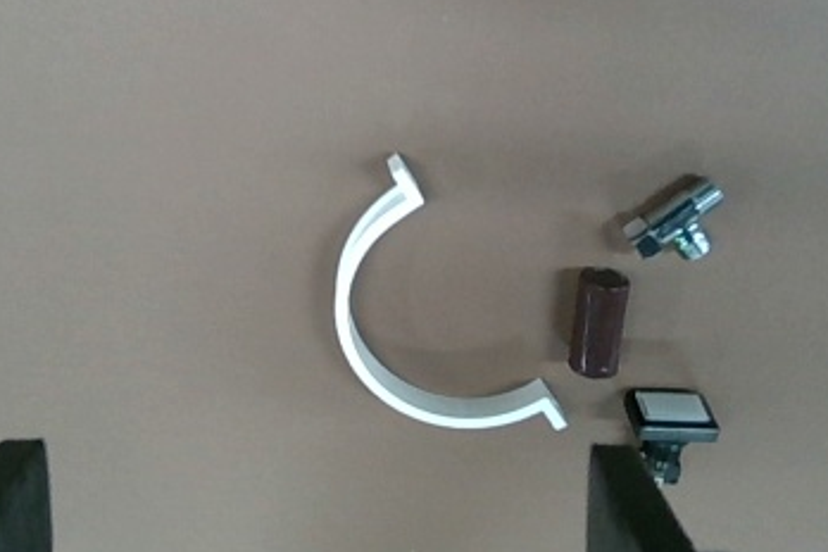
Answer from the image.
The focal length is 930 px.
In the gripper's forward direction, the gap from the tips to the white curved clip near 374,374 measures 38 cm.
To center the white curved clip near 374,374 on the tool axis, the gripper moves 1 cm to the right and 11 cm down.
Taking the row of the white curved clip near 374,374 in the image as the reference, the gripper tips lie below it.
